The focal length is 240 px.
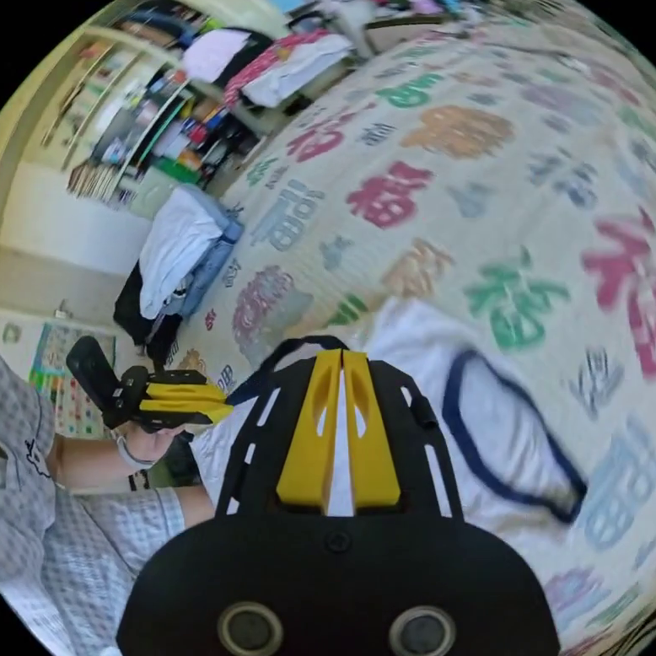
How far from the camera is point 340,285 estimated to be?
0.896 feet

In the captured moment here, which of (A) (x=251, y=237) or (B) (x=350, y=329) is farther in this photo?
(A) (x=251, y=237)

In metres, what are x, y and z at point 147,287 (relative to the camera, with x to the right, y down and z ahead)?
(-0.329, -0.082, 0.362)

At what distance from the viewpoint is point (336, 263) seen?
0.284 m

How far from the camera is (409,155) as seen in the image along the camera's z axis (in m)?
0.265

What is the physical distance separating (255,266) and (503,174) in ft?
1.205

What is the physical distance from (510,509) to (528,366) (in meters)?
0.126

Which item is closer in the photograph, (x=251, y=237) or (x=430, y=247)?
(x=430, y=247)

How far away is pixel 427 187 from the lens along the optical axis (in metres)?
0.240

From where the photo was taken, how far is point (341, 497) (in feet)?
0.698

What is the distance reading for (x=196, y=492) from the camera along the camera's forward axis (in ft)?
1.128

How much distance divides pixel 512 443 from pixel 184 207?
0.588m

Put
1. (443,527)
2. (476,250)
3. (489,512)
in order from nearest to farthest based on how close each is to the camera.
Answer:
(443,527) < (489,512) < (476,250)

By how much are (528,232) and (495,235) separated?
1.37 inches

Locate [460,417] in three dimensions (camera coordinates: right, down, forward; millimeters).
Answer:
(113, 74, 172)

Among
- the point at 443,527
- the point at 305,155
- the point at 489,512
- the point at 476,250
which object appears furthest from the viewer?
the point at 305,155

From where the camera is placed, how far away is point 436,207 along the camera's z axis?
0.750ft

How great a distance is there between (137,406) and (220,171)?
2.125 metres

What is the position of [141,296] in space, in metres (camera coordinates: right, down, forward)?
(-0.348, -0.069, 0.368)

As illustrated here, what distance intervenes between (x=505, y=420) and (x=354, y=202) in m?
0.299

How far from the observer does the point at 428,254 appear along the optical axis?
0.223 metres

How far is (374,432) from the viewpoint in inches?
2.81

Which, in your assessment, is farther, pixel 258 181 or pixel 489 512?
pixel 258 181
